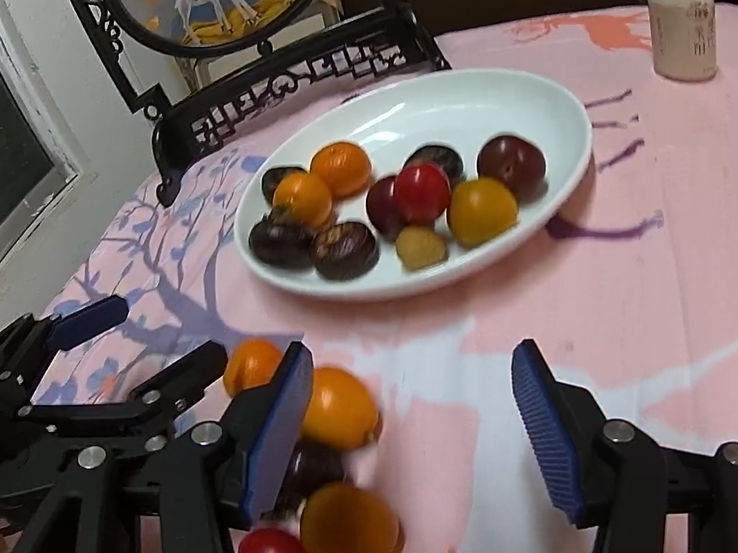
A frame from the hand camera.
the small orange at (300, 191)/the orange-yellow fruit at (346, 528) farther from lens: The small orange
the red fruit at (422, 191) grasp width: 3.0cm
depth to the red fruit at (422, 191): 21.3cm
